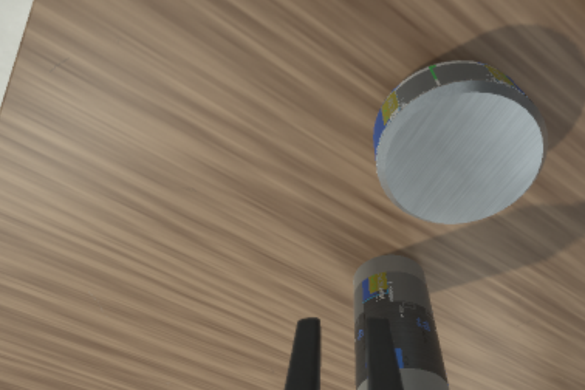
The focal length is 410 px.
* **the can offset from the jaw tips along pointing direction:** 100 mm
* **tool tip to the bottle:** 136 mm
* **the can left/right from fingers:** Right 56 mm
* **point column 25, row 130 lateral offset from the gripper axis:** Left 178 mm
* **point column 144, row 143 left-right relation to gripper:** Left
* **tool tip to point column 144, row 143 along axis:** 136 mm
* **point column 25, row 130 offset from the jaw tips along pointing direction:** 137 mm
